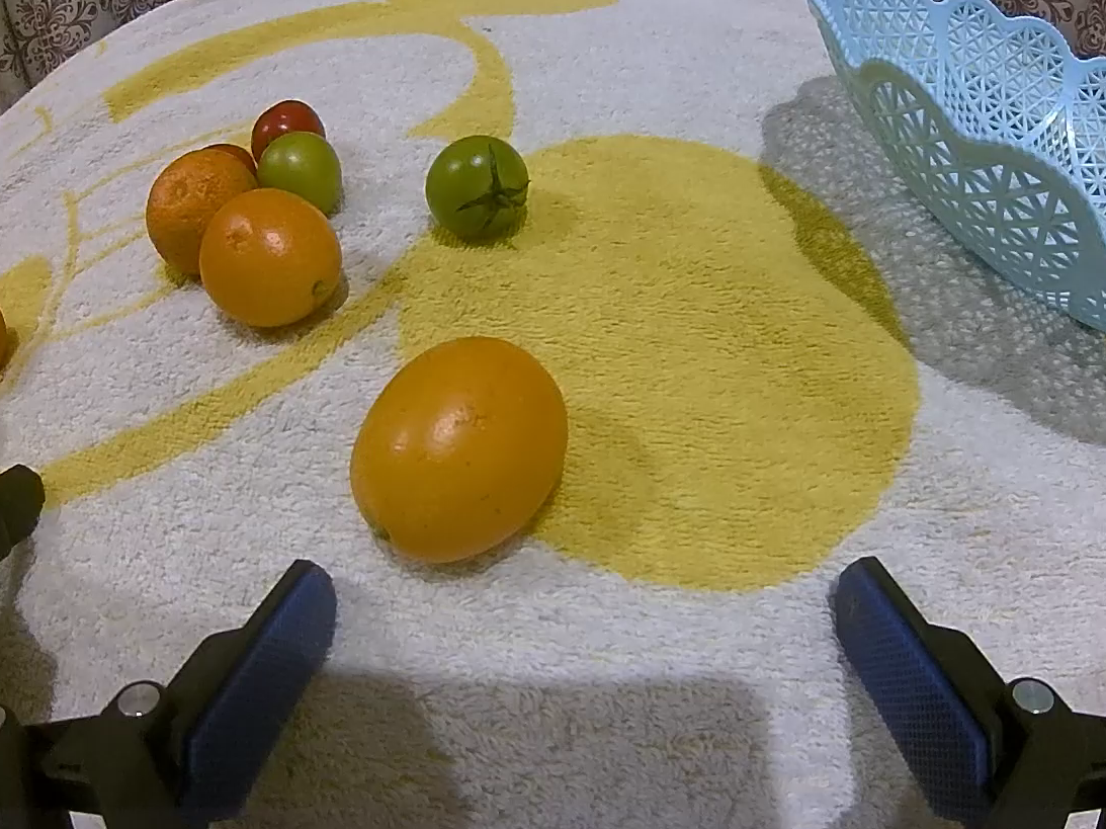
If you stood in front of the camera, facing it, which way, right or left, would you turn your head to look straight at the small green tomato at (301, 172)?
right
If the gripper always grabs whichever remaining object is closest to the camera, would it grab the smooth yellow-orange fruit at (458, 447) earlier than the small green tomato at (301, 172)?
yes
